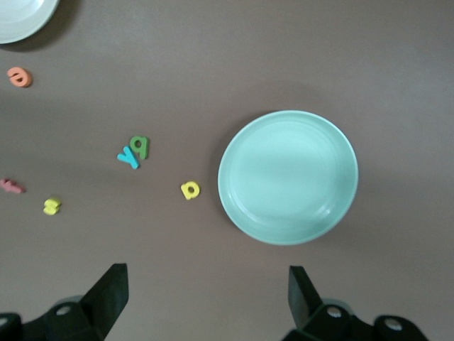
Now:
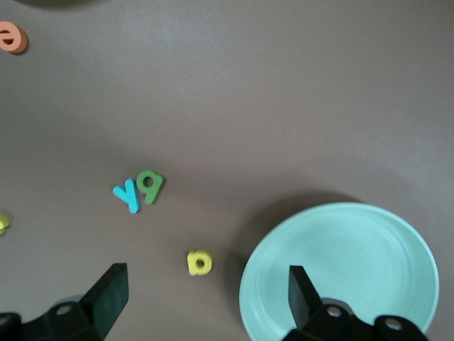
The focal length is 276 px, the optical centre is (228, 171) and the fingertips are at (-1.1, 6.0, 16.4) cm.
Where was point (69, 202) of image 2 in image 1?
[92, 175]
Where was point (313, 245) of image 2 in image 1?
[263, 152]
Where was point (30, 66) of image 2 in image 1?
[37, 92]
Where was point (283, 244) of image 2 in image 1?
[241, 157]
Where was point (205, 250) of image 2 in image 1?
[191, 180]
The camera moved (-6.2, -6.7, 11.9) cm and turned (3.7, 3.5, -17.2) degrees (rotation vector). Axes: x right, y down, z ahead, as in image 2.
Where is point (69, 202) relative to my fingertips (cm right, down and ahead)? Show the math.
Match in image 1: (92, 175)
Lens distortion: small
Without the rotation = (92, 175) rotated by (-3.7, -3.5, 17.2) degrees = (73, 149)
Shift in y = 149 − 202 = -53 px
Pixels from centre = 149 − 171 = -22 px
Depth = (focal length × move down − pixels from centre × move ahead) / shift = (276 × (-6.7) − (-22) × 11.9) / (-53) = (-1849.2 − (-261.8)) / (-53) = -1587.4 / (-53) = 30.0 cm
Right of the camera ≈ -17.5 cm
Down from the camera ≈ 3.4 cm
From the fingertips = (right, down, depth) − fingertips = (-17.5, 3.4, 30.0) − (-1.1, 6.0, 16.4) = (-16.4, -2.6, 13.6) cm
If I closed now, would that point be between the fingertips? no
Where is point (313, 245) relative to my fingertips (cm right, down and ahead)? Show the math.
Match in image 1: (263, 152)
Lens distortion: small
Without the rotation = (263, 152) rotated by (-3.7, -3.5, 17.2) degrees = (248, 178)
Shift in y = 178 − 245 = -67 px
Pixels from centre = 178 − 171 = 7 px
Depth = (focal length × move down − pixels from centre × move ahead) / shift = (276 × (-6.7) − 7 × 11.9) / (-67) = (-1849.2 − 83.3) / (-67) = -1932.5 / (-67) = 28.8 cm
Right of the camera ≈ 9.0 cm
Down from the camera ≈ 7.8 cm
From the fingertips = (right, down, depth) − fingertips = (9.0, 7.8, 28.8) − (-1.1, 6.0, 16.4) = (10.1, 1.8, 12.4) cm
If I closed now, would that point be between the fingertips? no
